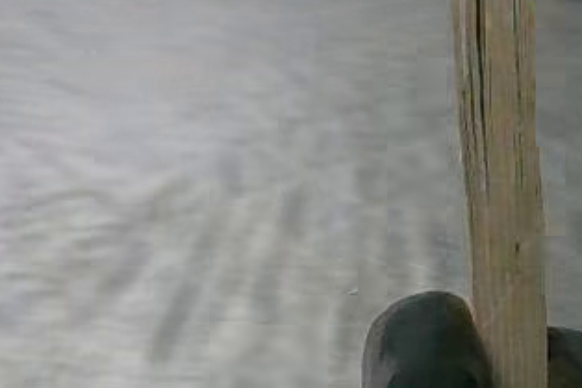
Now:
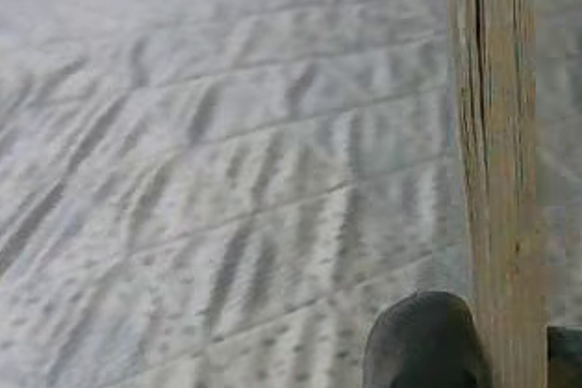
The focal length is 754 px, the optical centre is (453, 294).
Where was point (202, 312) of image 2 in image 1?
[335, 371]
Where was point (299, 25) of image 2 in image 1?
[354, 126]
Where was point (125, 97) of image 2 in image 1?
[227, 205]
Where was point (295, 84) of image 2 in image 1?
[362, 175]
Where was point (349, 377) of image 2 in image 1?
out of view
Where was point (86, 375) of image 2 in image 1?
out of view
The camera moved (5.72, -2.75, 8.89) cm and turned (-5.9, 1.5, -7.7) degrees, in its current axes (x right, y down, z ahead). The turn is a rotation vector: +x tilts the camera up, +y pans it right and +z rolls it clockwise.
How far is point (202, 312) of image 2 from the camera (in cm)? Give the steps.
Match in image 1: (335, 371)
Lens distortion: small
Corrected for the turn = (335, 371) rotated by (5.9, -1.5, 7.7) degrees = (311, 276)
Shift in x = 311 - 202 = 109 px
Pixels from centre = 311 - 453 = -142 px
Depth = (focal length * move right - pixels from centre * move ahead) / shift = (754 * 5.72 - (-142) * 8.89) / 109 = (4312.88 - (-1262.38)) / 109 = 5575.26 / 109 = 51.1 cm
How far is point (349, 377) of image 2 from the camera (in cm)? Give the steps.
Match in image 1: out of view, so can't triangulate
Estimated depth ~ 49.8 cm
